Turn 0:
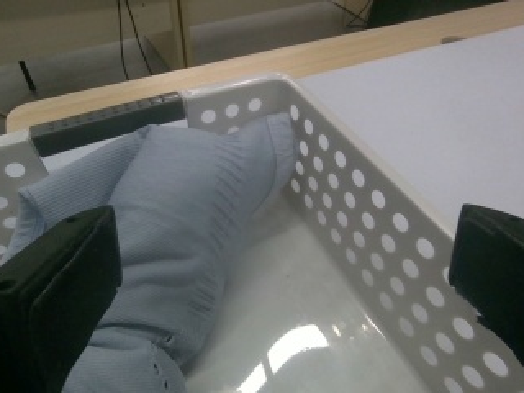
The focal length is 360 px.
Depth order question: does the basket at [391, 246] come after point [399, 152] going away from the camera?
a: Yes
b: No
b
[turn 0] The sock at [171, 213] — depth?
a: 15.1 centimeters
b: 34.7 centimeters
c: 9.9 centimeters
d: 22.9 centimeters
a
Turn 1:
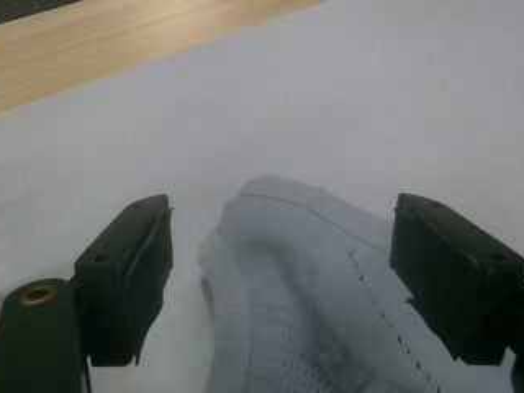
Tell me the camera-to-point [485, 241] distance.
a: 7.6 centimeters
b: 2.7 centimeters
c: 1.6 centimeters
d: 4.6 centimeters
a
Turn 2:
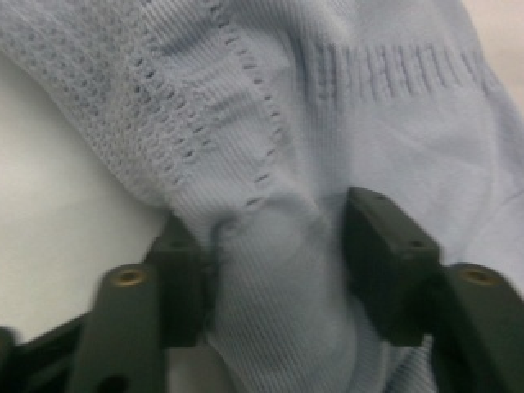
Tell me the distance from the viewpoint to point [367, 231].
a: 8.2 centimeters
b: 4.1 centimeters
a
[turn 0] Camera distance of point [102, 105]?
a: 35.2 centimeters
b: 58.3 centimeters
a
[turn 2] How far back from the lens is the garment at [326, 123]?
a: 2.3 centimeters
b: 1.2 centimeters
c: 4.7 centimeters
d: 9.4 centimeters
d
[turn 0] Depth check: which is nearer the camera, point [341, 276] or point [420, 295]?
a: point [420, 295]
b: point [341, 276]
a
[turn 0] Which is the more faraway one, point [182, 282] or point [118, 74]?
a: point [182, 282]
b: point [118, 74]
b
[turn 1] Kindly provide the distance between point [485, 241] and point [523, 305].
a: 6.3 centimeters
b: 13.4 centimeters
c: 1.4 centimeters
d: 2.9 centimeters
c
